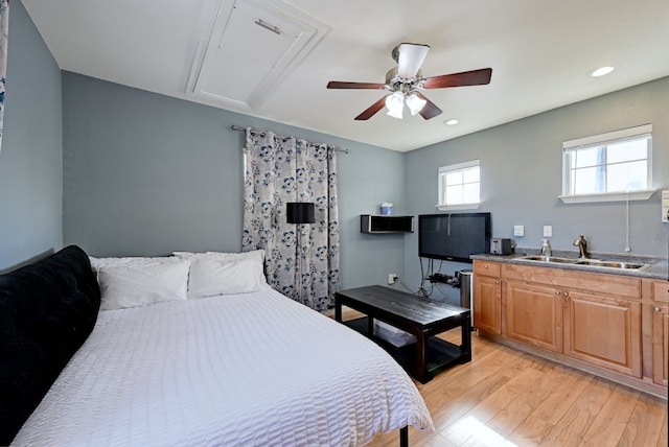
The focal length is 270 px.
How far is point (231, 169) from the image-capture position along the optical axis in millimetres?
2994

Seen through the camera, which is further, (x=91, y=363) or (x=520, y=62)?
(x=520, y=62)

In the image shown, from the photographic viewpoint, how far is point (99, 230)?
2.36 meters

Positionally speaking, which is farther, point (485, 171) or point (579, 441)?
point (485, 171)

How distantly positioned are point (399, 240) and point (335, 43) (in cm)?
323

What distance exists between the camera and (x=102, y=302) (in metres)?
1.94

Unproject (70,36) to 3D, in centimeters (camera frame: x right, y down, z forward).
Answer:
(-179, -127, 182)

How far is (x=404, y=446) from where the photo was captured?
1343mm

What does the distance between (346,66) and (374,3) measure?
59 cm

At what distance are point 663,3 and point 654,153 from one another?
4.41 ft

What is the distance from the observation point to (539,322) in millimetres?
2484

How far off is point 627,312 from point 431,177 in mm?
2662

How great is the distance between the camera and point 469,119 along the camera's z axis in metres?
3.15

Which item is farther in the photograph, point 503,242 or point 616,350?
point 503,242

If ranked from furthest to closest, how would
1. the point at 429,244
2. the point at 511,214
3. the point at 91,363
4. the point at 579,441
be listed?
the point at 429,244 > the point at 511,214 > the point at 579,441 > the point at 91,363

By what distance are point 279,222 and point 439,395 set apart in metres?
2.31

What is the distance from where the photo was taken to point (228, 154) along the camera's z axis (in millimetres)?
2977

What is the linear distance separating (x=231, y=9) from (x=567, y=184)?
3.40 metres

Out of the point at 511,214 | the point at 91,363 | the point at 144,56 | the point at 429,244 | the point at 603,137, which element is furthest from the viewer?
the point at 429,244

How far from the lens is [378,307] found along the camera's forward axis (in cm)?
250

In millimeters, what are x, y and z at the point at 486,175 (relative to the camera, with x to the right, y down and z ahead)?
(1968, -615, 3475)

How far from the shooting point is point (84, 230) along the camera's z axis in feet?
7.55

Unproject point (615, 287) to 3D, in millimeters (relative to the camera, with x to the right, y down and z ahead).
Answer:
(2172, 497, 2078)
